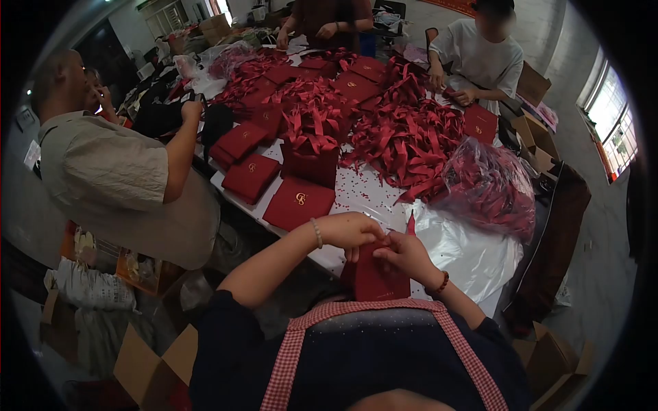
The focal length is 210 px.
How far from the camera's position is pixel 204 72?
951 millimetres

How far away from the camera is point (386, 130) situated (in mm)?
583

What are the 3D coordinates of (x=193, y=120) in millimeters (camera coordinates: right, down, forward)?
(-331, -228, 428)

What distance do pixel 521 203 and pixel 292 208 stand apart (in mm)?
668

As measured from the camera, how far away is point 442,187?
1.611 ft

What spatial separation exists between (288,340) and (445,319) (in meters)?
0.20

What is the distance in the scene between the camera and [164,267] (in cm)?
106.1

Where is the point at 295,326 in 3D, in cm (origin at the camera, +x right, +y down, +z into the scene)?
(-3.4, 14.9, 23.7)

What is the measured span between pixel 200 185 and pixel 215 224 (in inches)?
5.39

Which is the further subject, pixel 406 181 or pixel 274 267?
pixel 406 181

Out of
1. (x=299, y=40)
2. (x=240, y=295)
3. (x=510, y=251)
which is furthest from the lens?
(x=299, y=40)

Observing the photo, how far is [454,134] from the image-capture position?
1.878ft

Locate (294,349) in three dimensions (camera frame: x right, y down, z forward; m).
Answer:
(-0.033, 0.160, 0.200)

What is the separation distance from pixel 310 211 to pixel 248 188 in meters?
0.20

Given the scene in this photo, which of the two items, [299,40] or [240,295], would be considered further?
[299,40]

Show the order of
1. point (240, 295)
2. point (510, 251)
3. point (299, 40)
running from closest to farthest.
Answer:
point (240, 295) → point (510, 251) → point (299, 40)

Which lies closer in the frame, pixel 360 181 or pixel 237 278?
pixel 237 278

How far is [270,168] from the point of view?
0.59m

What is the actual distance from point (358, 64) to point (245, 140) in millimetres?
574

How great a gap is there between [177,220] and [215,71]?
3.277ft

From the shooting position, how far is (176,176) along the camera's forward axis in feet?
1.07

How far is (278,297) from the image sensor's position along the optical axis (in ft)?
3.62

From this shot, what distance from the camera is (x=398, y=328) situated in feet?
0.68
